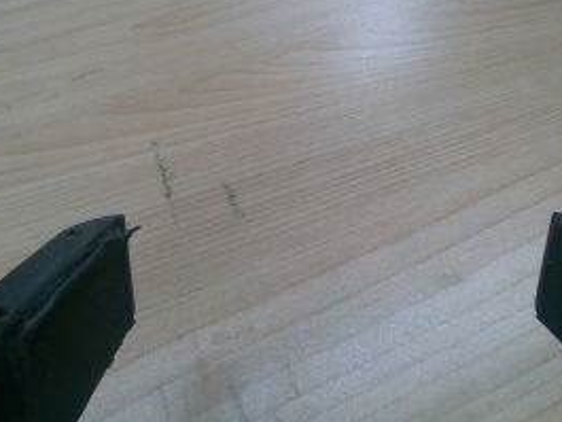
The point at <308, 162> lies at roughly 6.9 in from the camera.
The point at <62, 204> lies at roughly 6.7 in from the camera.
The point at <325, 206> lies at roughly 6.5 in from the camera.
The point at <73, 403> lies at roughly 2.8 in from the camera.
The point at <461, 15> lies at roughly 8.8 in from the camera.
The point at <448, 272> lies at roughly 5.9 in from the camera.
